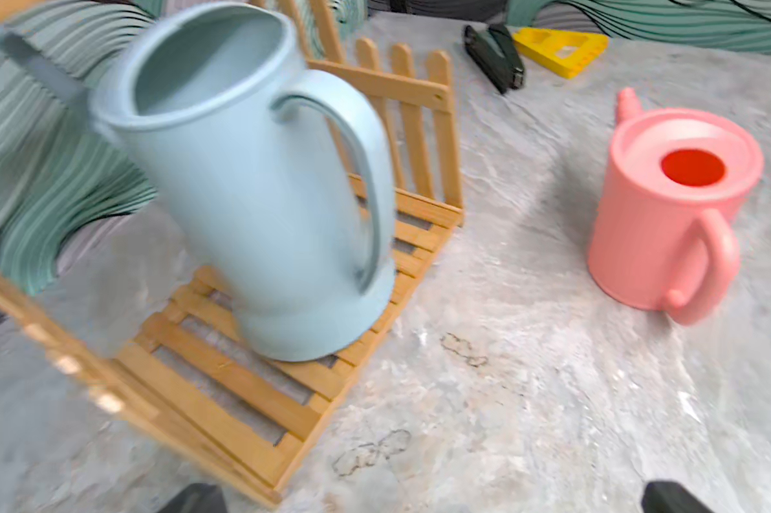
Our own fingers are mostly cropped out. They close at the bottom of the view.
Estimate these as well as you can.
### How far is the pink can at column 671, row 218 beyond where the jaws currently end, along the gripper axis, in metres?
0.208

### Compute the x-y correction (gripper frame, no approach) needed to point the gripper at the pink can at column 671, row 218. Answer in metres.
0.160 right / 0.021 down

